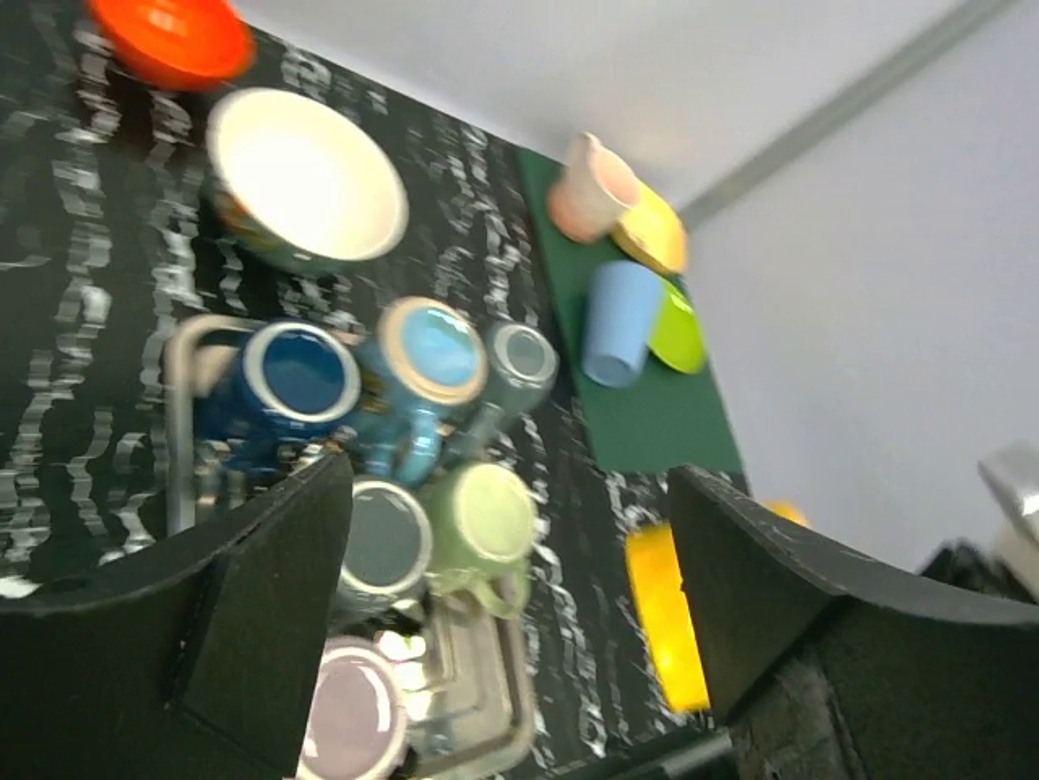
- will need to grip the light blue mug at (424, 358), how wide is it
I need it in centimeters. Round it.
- 7cm
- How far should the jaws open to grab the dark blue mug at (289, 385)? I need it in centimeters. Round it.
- 7cm
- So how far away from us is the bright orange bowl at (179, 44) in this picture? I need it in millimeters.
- 507mm
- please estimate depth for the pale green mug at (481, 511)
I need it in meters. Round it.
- 0.44m
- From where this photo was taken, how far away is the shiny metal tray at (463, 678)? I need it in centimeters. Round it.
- 48cm
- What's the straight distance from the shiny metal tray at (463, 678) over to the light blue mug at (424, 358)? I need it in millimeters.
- 247mm
